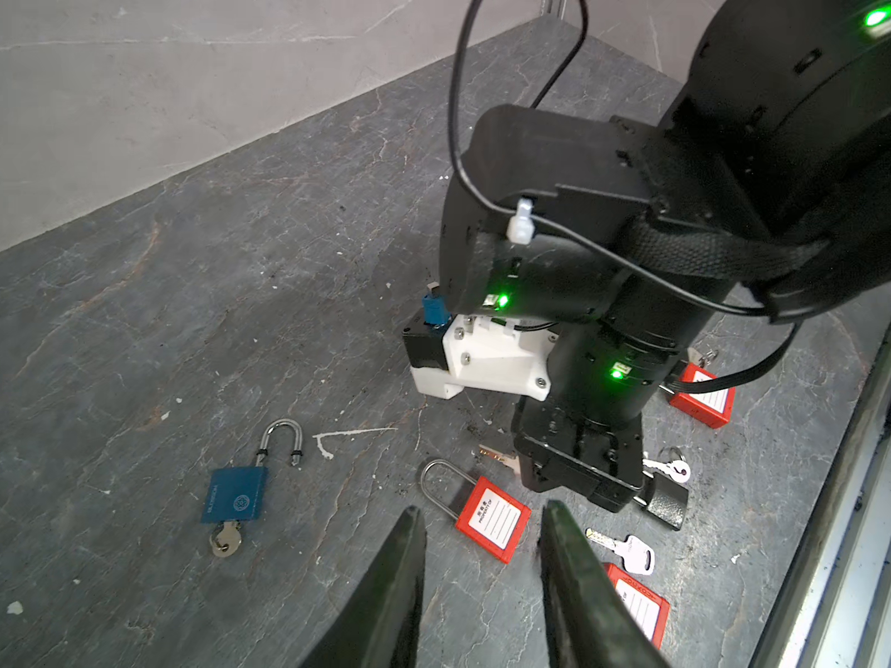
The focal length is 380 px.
Q: If the camera were level and pointing due north, would the key at [226, 541] be toward the east or west?
A: west
Q: Should the camera swing left or right to bring the blue padlock at [235, 494] toward the centre of the view?
A: left
